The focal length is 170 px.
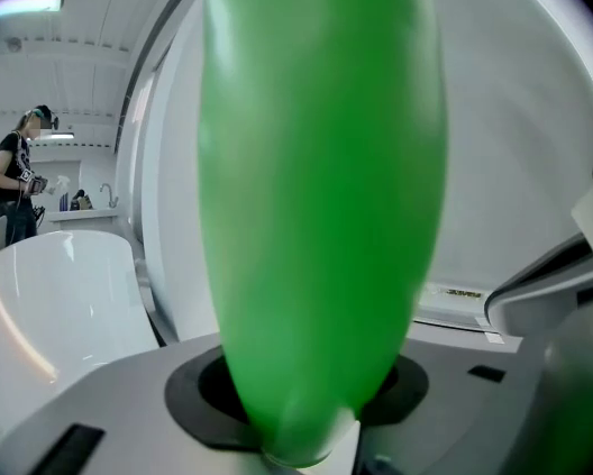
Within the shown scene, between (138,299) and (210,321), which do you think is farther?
(210,321)

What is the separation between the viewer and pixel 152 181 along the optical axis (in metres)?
0.273

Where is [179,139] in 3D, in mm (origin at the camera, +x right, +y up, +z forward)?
(-238, 202, 278)

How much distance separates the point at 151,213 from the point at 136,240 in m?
0.916

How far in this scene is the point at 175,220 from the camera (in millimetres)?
295

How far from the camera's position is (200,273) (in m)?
0.346

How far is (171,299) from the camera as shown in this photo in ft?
0.950

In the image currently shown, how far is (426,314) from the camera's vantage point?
0.332 m

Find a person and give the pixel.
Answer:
(17, 177)

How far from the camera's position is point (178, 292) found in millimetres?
302

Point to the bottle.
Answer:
[319,206]

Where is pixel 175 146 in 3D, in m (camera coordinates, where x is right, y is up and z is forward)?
(-0.241, 0.185, 0.275)

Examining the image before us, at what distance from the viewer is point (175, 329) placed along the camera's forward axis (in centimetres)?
29.3

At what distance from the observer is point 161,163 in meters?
0.258

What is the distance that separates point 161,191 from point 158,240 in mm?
95

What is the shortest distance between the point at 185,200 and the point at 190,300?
0.218 metres

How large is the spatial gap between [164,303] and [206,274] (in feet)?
0.389

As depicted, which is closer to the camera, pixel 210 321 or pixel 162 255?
pixel 162 255
